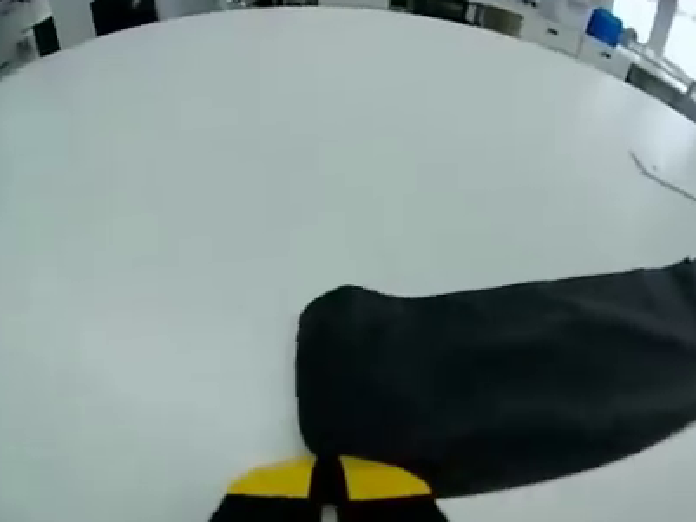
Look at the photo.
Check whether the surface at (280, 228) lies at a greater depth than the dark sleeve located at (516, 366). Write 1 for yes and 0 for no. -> 1
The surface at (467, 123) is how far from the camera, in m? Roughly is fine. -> 0.32 m
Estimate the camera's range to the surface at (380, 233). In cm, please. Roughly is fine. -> 21 cm
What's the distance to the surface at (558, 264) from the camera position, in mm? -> 203 mm
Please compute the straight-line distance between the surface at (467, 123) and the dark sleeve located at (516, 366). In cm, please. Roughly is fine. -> 25 cm
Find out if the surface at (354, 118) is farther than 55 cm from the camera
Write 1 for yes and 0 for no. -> 0
